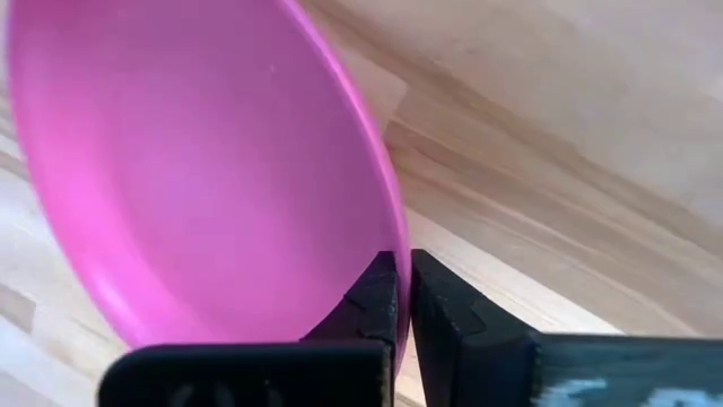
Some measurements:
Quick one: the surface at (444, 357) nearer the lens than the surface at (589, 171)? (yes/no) Yes.
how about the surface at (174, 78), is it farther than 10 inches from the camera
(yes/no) No.
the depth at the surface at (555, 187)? Maybe 5.6 inches.
